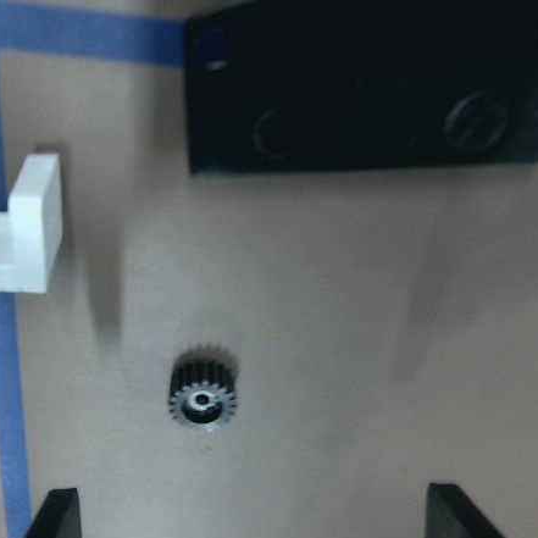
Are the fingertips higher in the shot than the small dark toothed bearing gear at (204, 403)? No
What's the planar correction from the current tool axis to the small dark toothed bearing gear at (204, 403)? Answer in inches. Left: 0.5 in / up: 0.9 in
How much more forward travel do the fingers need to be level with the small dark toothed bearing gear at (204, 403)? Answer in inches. 0.7 in
